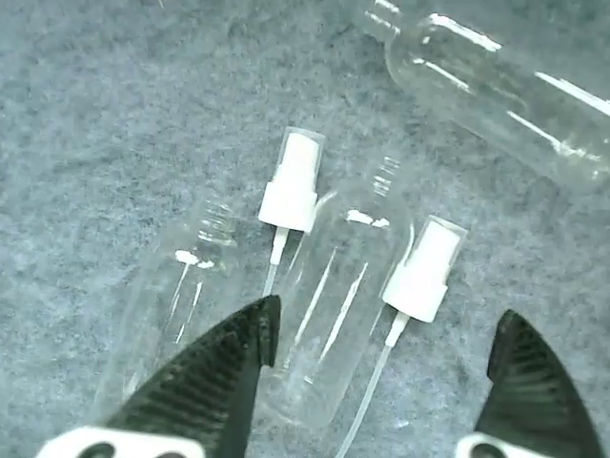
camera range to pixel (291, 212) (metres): 0.180
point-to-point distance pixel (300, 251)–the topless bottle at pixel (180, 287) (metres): 0.059
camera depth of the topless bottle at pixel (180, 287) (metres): 0.200
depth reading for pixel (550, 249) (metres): 0.182
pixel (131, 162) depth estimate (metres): 0.201
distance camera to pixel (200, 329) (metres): 0.200
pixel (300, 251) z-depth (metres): 0.193
